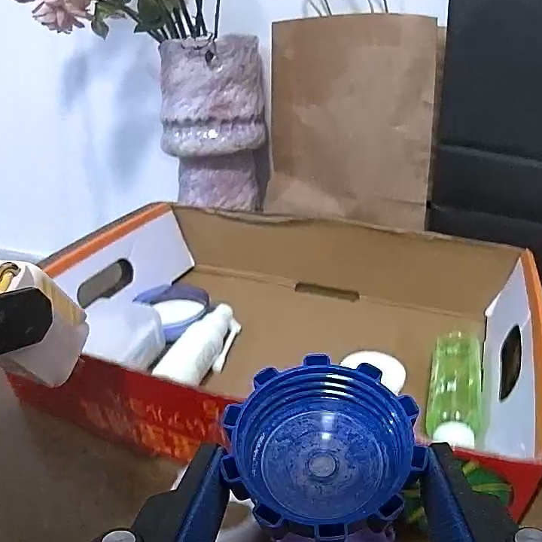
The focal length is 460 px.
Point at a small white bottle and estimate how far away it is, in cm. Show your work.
Pixel: (197, 348)
Opposite edges: (182, 332), (221, 367)
Apparent span = √((221 − 182)² + (367 − 332)²) = 52 px
Physical span ≈ 3.6 cm
Depth = focal length × physical span / apparent span = 460 × 3.6 / 52 = 31.8 cm
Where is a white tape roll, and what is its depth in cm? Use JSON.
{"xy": [235, 536], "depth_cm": 18.3}
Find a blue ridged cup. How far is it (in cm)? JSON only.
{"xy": [321, 451], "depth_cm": 12.2}
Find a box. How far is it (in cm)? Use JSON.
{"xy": [528, 453], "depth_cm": 17.1}
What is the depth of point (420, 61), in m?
0.425
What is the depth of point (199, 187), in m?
0.533
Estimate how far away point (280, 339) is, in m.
0.346
